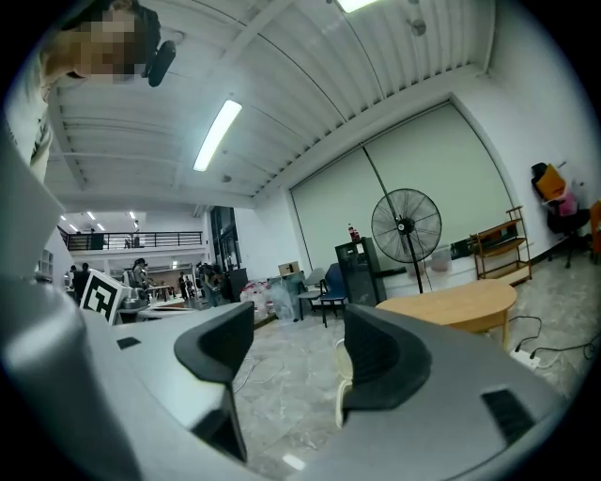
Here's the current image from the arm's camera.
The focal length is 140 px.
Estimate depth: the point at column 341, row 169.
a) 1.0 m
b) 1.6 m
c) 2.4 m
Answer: c)
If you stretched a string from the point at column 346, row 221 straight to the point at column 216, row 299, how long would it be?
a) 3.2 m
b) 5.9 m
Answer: a)
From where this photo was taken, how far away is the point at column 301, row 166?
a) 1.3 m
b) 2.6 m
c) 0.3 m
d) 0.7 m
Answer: b)
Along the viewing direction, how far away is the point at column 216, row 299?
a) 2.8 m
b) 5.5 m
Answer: a)
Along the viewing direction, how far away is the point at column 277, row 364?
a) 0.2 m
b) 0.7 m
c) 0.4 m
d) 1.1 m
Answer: d)
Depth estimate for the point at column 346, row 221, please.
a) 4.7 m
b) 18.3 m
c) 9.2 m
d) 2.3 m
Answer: d)
